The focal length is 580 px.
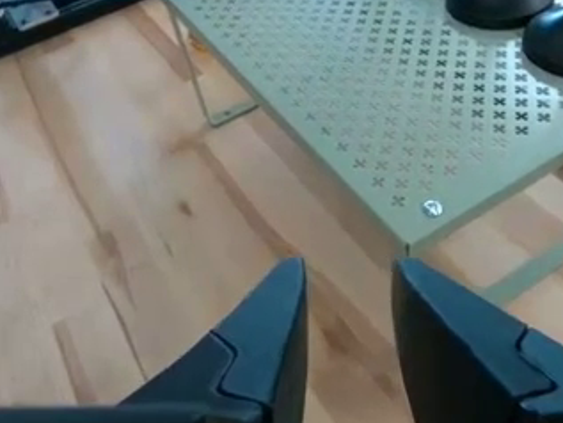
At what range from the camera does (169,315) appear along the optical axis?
1.369ft

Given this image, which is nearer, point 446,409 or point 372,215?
point 446,409

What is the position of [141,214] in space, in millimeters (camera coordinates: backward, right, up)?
(-487, -116, -2)

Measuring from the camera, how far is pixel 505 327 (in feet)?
0.247

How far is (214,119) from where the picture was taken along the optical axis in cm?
55.1

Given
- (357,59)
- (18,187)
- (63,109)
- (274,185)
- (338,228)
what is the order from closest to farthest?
1. (357,59)
2. (338,228)
3. (274,185)
4. (18,187)
5. (63,109)

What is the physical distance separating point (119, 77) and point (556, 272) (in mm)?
472

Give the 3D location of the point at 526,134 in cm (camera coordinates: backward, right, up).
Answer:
(-28.9, 12.5, 4.0)

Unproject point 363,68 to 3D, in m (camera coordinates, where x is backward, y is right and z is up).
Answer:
(-0.347, 0.050, 0.087)

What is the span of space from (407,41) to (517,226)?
163mm

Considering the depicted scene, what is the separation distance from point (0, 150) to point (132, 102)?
13.5 centimetres

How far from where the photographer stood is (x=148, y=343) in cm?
40.5

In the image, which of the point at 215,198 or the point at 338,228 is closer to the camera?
the point at 338,228

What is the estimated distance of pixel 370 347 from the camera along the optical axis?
0.378m

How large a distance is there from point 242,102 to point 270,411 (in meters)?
0.521

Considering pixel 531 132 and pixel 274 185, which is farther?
pixel 274 185

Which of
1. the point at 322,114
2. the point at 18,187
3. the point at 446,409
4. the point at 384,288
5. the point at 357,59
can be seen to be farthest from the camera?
the point at 18,187

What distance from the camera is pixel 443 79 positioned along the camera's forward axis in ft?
1.077

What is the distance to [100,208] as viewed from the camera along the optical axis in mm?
499

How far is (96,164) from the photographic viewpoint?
53.8 centimetres

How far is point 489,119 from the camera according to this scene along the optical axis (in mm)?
300

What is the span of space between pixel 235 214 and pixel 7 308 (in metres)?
0.185

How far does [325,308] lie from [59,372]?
18.7cm
